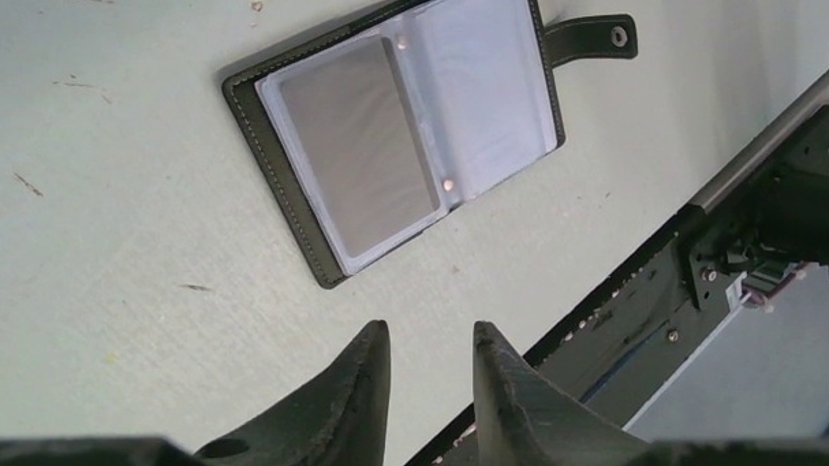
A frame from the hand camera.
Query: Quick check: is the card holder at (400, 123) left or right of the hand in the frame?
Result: left
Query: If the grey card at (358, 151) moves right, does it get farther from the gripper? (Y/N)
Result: N
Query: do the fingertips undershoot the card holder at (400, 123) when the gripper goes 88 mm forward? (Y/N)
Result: Y
